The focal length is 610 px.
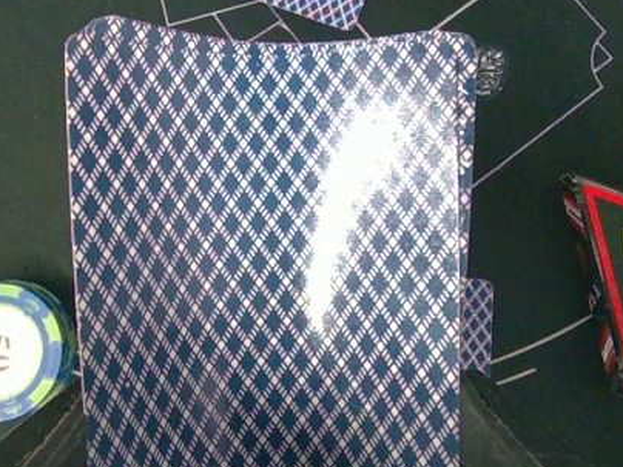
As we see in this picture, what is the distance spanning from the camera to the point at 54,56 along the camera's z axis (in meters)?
0.198

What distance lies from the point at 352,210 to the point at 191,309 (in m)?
0.026

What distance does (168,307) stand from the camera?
0.266ft

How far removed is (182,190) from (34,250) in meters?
0.132

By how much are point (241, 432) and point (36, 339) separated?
114mm

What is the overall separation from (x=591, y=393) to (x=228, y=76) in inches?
6.54

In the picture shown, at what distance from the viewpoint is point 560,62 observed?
0.681 ft

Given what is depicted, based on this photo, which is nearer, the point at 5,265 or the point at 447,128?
the point at 447,128

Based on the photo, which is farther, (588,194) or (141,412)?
(588,194)

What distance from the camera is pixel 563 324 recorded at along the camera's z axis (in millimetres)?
198

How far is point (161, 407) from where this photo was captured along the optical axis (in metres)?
0.081

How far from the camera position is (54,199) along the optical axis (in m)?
0.193

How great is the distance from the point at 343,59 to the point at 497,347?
137mm

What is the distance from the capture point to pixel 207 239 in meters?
0.082

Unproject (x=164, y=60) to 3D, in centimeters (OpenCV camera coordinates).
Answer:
(-2.0, -2.4, 8.1)

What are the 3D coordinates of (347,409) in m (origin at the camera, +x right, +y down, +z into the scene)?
(0.005, 0.024, 0.085)

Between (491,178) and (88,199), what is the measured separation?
0.152m

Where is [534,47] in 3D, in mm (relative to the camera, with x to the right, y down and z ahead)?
(76, -64, 208)

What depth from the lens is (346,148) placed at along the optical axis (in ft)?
0.276

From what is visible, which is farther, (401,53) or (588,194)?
(588,194)

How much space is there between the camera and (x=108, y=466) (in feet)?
0.212
